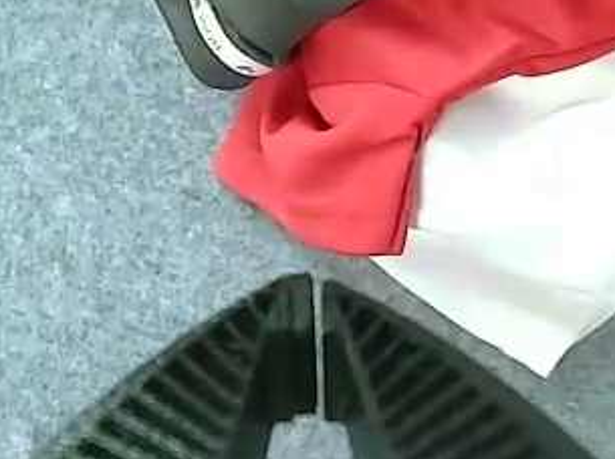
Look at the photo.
Measure the straight-line distance from the red shirt at pixel [533, 25] to the point at [128, 69].
[A] 12.1 cm
[B] 5.8 cm
[C] 17.5 cm
[D] 8.4 cm
=> C
Is the point at [128, 69] nearer the camera than the red shirt at pixel [533, 25] is?
[A] No
[B] Yes
=> A
Am I right that the point at [132, 457] is closer to the camera than the point at [190, 294], or not?
[A] No
[B] Yes
=> B
